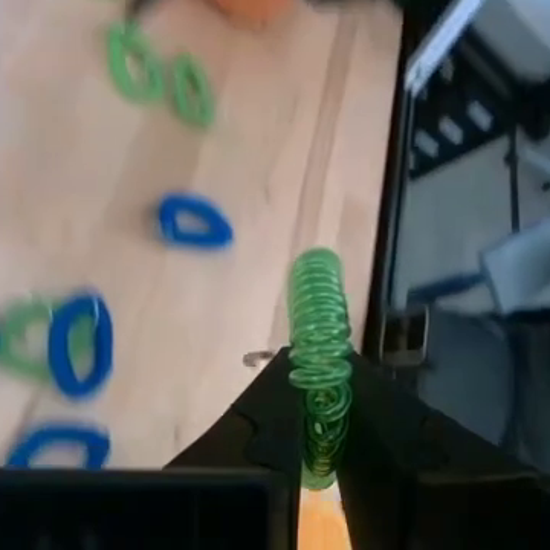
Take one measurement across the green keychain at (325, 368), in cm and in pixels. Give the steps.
Actual span ≈ 1.1 cm
Edge pixels: (290, 369), (350, 368)
Apparent span = sqrt((350 - 290)^2 + (369 - 368)^2) = 60 px
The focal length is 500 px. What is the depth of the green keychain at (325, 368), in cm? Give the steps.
Distance = focal length * actual span / apparent span = 500 * 1.1 / 60 = 9.2 cm
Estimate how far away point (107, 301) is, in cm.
29.9
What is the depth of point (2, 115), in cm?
29.0
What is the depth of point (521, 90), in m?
0.689
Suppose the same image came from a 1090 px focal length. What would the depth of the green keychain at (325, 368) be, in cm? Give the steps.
Distance = focal length * actual span / apparent span = 1090 * 1.1 / 60 = 20.0 cm
